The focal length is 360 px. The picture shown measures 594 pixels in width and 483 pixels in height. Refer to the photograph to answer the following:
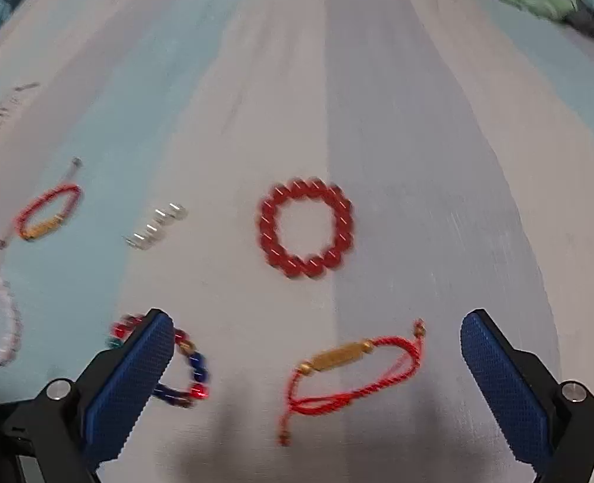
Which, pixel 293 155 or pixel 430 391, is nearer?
pixel 430 391

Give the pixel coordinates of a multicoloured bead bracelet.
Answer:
(189, 376)

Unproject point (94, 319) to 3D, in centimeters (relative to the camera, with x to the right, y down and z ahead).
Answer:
(-14.4, 5.7, 22.5)

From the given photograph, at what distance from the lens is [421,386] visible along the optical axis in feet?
0.620

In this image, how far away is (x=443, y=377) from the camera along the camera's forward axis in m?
0.190

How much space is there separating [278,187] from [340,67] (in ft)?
0.641

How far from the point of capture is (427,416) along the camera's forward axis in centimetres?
18.0

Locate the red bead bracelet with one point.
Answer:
(306,227)

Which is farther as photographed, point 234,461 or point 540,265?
point 540,265

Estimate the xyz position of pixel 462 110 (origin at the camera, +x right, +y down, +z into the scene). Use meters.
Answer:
(0.163, -0.129, 0.315)

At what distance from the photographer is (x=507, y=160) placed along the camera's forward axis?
0.273 metres

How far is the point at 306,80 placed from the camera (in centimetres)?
35.8

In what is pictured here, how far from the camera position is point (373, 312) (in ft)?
0.709

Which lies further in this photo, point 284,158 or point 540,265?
point 284,158

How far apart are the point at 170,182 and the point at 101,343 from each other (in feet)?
0.461

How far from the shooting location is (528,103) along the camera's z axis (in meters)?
0.319

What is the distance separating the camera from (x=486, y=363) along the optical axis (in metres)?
0.090

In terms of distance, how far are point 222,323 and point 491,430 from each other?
0.582 ft

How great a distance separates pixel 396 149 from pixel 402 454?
230mm
